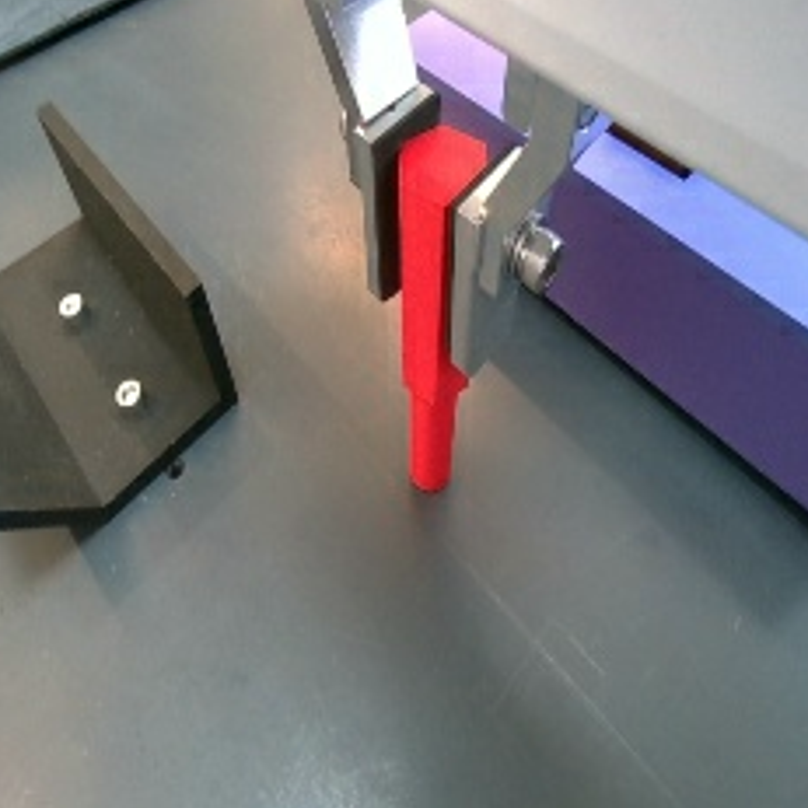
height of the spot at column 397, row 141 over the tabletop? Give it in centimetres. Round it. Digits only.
10
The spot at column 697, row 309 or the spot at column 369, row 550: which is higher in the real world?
spot at column 697, row 309
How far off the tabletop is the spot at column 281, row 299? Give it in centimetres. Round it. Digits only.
0
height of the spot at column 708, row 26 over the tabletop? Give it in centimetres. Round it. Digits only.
15
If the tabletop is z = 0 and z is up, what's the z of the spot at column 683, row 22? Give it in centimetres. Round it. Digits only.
14
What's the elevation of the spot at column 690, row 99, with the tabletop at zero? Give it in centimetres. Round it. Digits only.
14
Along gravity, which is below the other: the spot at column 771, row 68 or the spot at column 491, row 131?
spot at column 491, row 131
